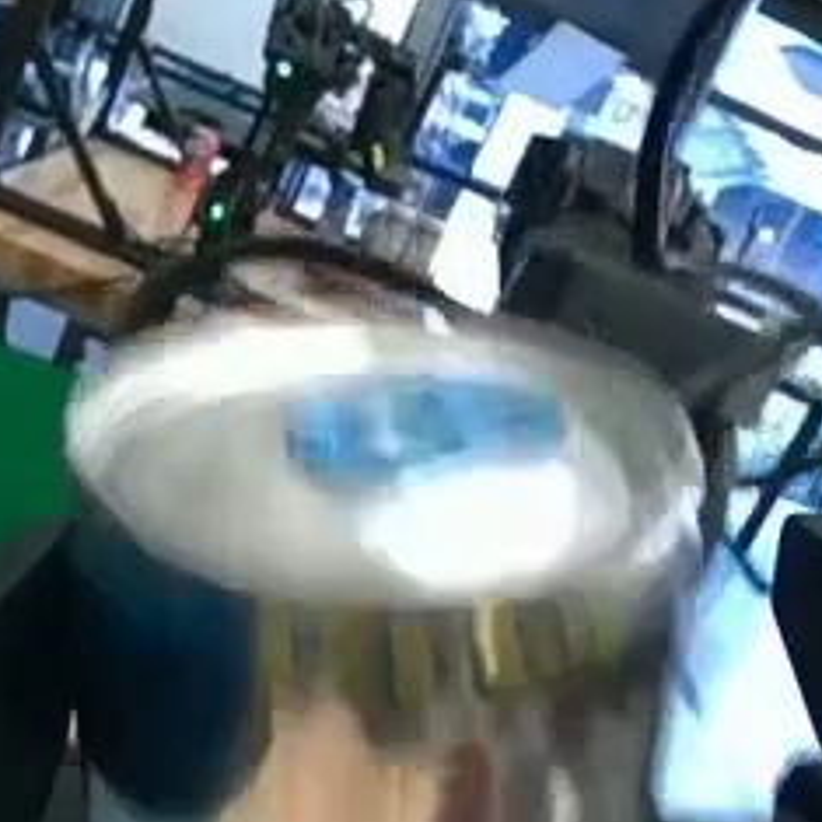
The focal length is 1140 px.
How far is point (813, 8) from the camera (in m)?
4.128
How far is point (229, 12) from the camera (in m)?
3.800
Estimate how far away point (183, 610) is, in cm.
8.5
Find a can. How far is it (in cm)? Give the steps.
Position in the image: (386, 529)
Edge pixels: (85, 666), (666, 666)
Apparent span = 666 - 85 = 581 px
Physical span ≈ 4.8 cm
Depth = focal length · physical span / apparent span = 1140 · 4.8 / 581 = 9.4 cm
